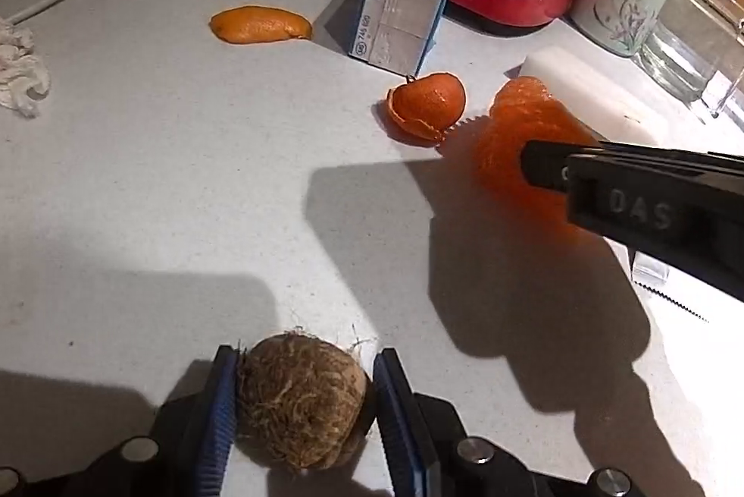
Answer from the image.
How wide should I open the fingers to get around the brown hairy husk at (301,411)? No need to be exact.
Around 3 cm, I'd say.
From where the camera stands, is the brown hairy husk at (301,411) or the white counter at (131,200) closer?
The brown hairy husk, by the look of it.
Find the distance between the white counter at (131,200) and the brown hairy husk at (301,411). No need to be exact.
Around 10 cm.
